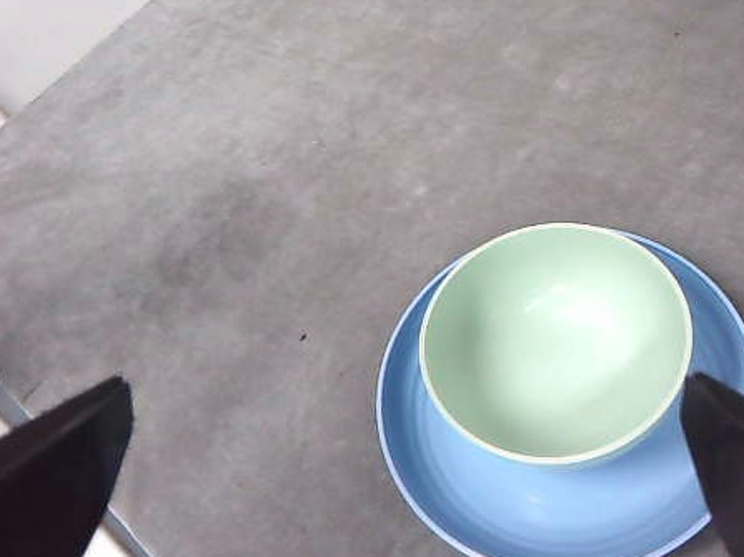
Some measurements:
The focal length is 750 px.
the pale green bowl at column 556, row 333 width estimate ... 0.14 m
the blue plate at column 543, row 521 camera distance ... 0.38 m
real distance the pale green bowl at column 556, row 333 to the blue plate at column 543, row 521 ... 0.10 m
